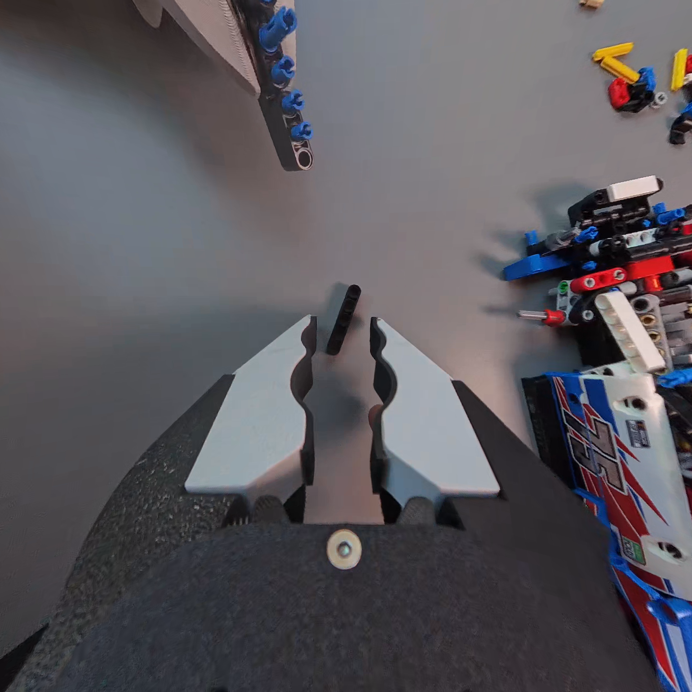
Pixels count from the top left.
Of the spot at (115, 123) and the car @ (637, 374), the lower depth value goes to the car @ (637, 374).
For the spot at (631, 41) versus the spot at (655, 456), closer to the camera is the spot at (655, 456).
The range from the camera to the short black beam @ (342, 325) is fifteen centimetres.
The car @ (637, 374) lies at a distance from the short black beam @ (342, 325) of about thirteen centimetres.
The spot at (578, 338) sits sixteen centimetres from the camera.
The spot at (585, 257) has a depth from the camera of sixteen centimetres.
